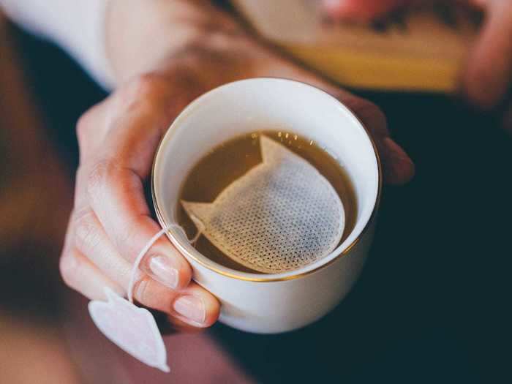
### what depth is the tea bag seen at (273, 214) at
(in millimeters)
Roughly 266 mm

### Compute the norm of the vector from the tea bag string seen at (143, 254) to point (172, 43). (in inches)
Roughly 5.5 in

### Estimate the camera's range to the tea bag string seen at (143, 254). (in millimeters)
Roughly 251 mm

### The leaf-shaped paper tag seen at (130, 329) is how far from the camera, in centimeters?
Roughly 26.9 cm

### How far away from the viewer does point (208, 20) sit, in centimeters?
Roughly 36.9 cm

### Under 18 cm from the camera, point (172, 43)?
No

